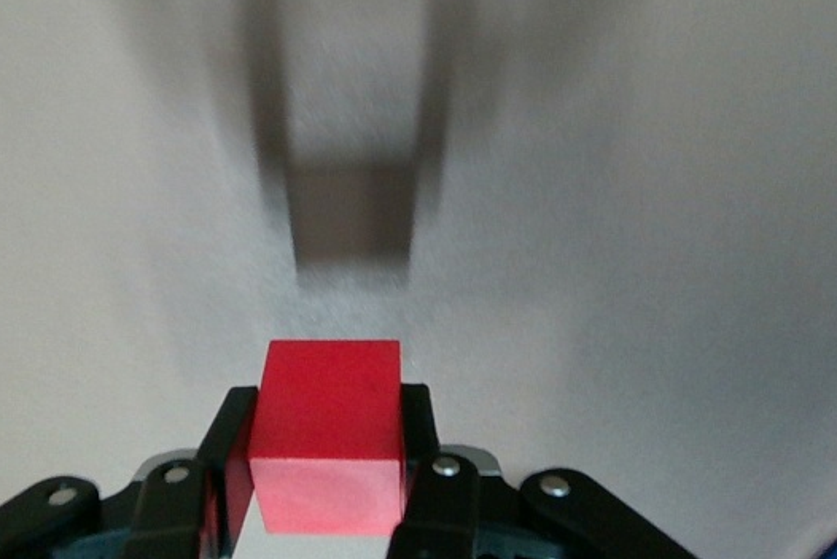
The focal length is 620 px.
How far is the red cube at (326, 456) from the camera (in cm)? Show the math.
Actual size ≈ 4.5 cm
Edge pixels: (326, 341), (326, 534)
Size in pixels = 534 - 341 = 193 px
Distance = focal length · actual size / size in pixels = 620 · 4.5 / 193 = 14.5 cm
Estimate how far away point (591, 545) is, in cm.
9.3
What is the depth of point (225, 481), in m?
0.12
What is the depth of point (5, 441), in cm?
25.4
